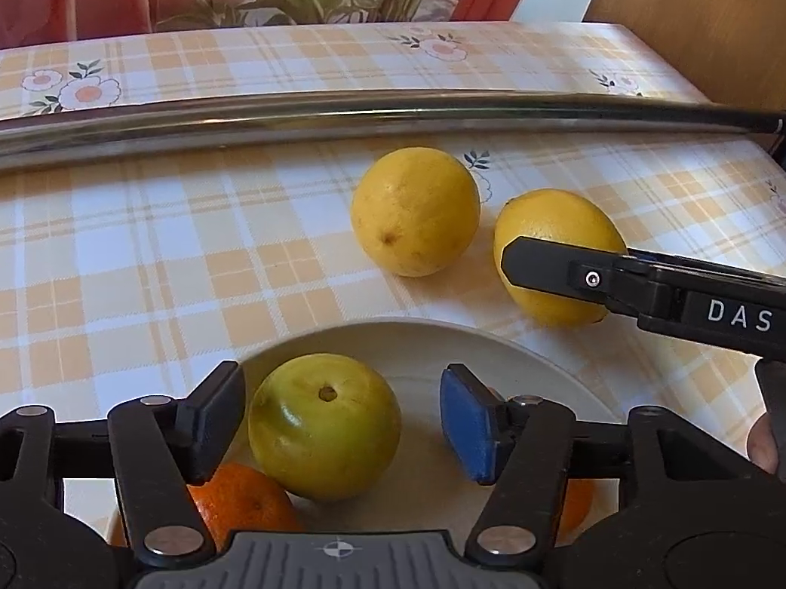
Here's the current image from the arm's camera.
Which half of the photo would a careless crop have to discard to lose the orange located at (238, 498), left or right?
(A) left
(B) right
(A) left
To push the orange located at (238, 498) off the nearer of the photo's left and right edges, which side of it do I poke, left or right?
(A) right
(B) left
(A) right
